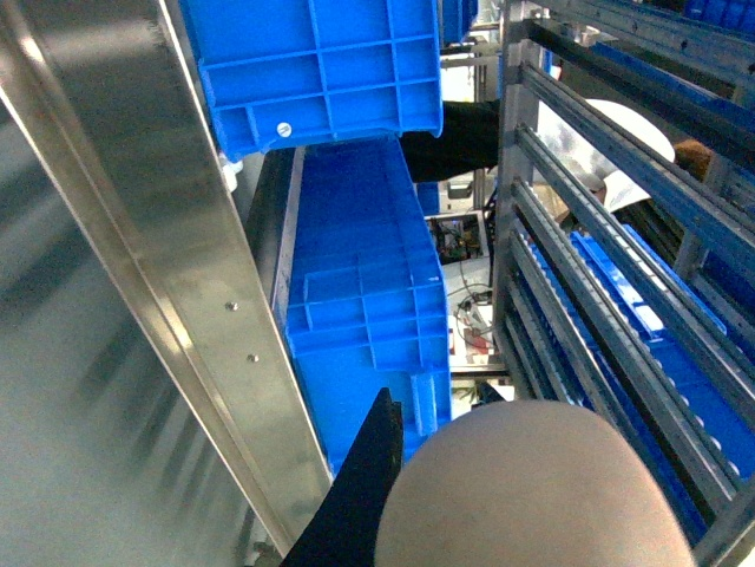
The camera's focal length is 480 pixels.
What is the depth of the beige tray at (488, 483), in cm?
7.4
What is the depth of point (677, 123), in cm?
63.7
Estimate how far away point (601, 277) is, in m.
1.306
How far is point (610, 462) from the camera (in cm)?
7.1
